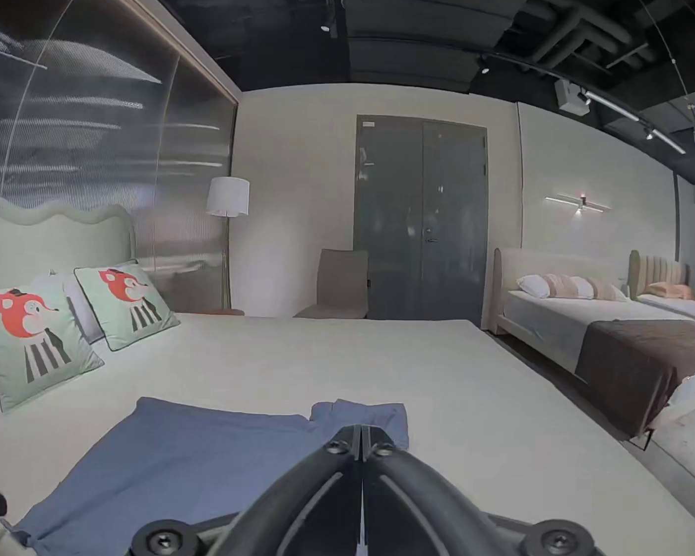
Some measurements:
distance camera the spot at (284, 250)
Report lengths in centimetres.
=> 289.1 centimetres from the camera.
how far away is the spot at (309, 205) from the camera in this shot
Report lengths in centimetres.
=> Roughly 286.2 centimetres.
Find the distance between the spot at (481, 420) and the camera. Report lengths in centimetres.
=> Estimated at 49.6 centimetres.
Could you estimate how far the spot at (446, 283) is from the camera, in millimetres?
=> It's roughly 2898 millimetres from the lens.
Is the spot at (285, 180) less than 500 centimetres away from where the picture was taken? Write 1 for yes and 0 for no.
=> 1
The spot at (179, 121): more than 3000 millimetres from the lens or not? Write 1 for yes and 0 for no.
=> 0
